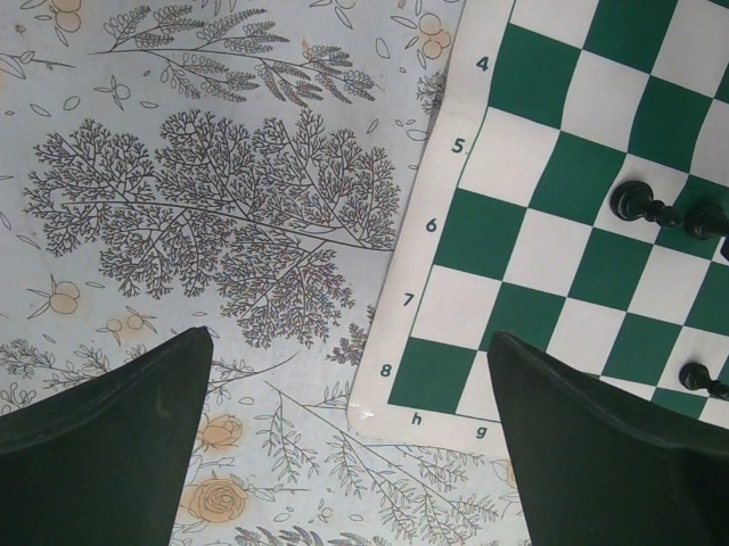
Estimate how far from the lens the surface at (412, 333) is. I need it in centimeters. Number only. 23.8
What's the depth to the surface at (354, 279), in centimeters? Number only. 22.8
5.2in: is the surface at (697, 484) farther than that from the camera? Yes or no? no
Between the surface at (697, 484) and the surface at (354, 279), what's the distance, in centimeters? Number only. 17.6
